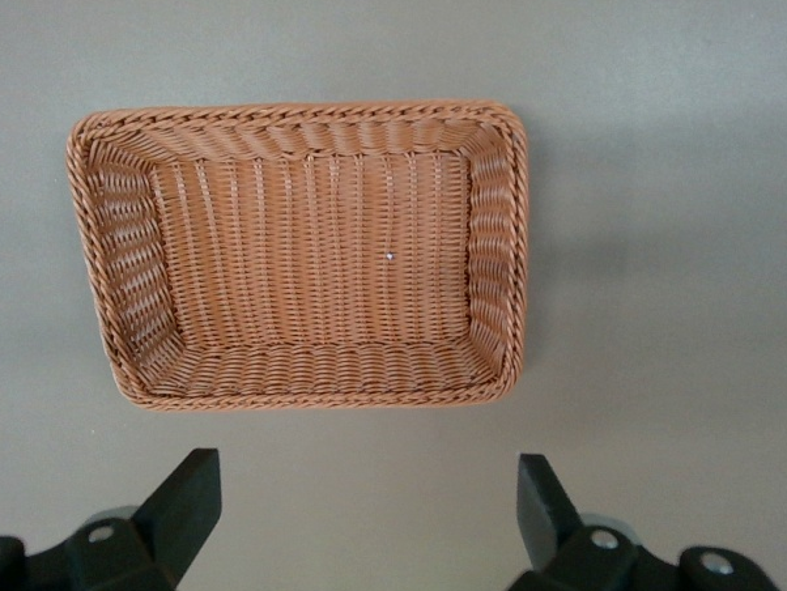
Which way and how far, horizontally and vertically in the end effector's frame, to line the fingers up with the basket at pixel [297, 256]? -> left: 8.4cm / up: 6.6cm
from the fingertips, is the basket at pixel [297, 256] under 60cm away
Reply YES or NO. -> YES
